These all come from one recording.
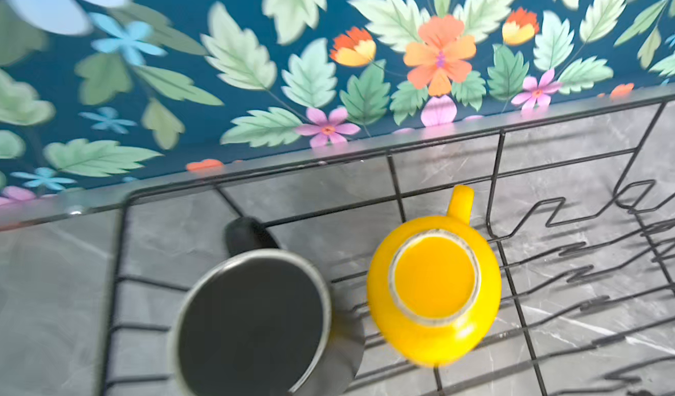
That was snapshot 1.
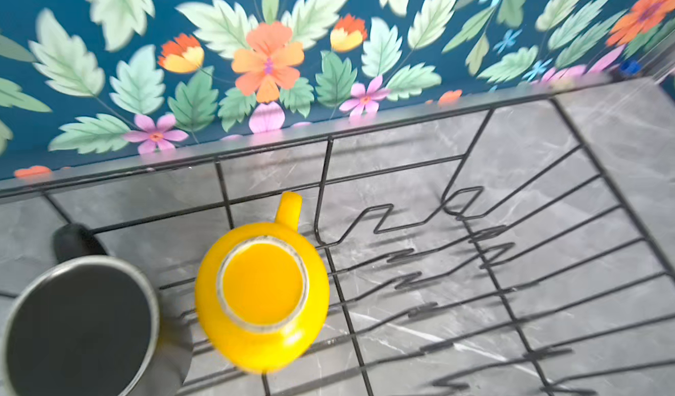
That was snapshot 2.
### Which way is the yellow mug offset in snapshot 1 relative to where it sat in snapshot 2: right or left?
Right

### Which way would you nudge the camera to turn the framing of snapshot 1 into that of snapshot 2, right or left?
Right

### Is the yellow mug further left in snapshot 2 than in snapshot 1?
Yes

